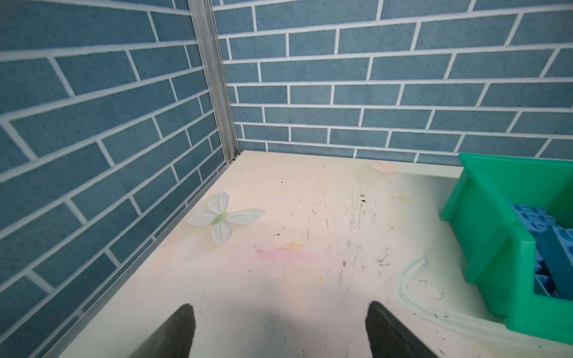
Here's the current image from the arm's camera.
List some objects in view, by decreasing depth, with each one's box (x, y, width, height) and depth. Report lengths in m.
1. blue toy brick: [237, 86, 50, 18]; 0.456 m
2. blue toy brick: [224, 63, 34, 20]; 0.451 m
3. blue toy brick: [229, 34, 57, 26]; 0.398 m
4. blue toy brick: [215, 7, 39, 27]; 0.392 m
5. blue toy brick: [172, 70, 35, 30]; 0.385 m
6. blue toy brick: [261, 58, 108, 24]; 0.382 m
7. blue toy brick: [289, 30, 46, 26]; 0.371 m
8. blue toy brick: [155, 98, 47, 38]; 0.361 m
9. blue toy brick: [151, 12, 45, 29]; 0.340 m
10. blue toy brick: [339, 23, 76, 30]; 0.336 m
11. blue toy brick: [133, 168, 43, 44]; 0.328 m
12. blue toy brick: [131, 46, 58, 34]; 0.315 m
13. blue toy brick: [102, 119, 58, 45]; 0.287 m

